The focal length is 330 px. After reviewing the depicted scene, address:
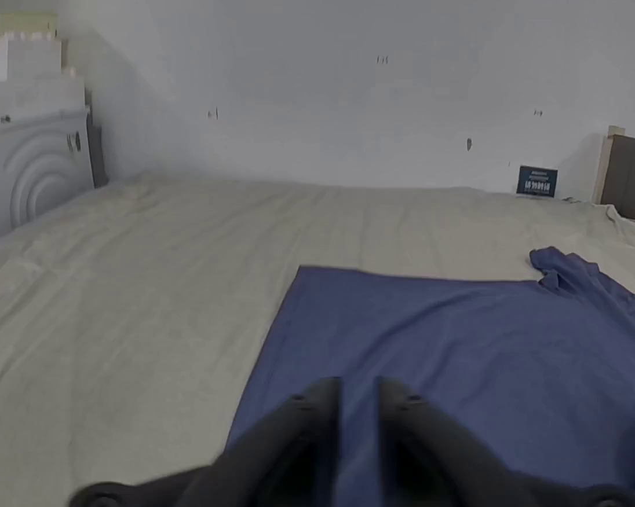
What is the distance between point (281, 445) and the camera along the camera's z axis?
0.072 meters

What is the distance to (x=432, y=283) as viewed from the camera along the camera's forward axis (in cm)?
50.0

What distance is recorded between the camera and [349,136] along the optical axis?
3.692 ft

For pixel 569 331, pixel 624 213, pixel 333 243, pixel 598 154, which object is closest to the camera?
pixel 569 331

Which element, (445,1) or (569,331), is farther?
(445,1)

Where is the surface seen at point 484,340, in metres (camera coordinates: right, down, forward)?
(0.209, 0.114, 0.374)

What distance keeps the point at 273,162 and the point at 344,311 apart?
0.902 meters

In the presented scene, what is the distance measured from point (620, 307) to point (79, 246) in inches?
41.67

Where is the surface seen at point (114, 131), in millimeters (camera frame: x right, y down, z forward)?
(-944, -537, 1262)

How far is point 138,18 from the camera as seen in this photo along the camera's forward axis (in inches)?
40.70

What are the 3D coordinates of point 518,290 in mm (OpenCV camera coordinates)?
(325, 65, 467)

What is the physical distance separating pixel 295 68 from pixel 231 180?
0.470 m

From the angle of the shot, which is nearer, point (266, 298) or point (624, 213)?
point (266, 298)

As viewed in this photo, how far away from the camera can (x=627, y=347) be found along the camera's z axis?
12.14 inches

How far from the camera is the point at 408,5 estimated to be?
2.916ft

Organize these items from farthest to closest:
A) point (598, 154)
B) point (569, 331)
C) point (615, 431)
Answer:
point (598, 154) > point (569, 331) > point (615, 431)

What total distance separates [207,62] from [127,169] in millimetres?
610

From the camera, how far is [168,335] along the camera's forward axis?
0.395 metres

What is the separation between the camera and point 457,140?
41.77 inches

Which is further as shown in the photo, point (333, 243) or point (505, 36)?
point (505, 36)

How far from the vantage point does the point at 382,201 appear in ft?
3.058

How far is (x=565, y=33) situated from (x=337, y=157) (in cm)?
102.5

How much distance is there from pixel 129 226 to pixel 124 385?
1.753 ft
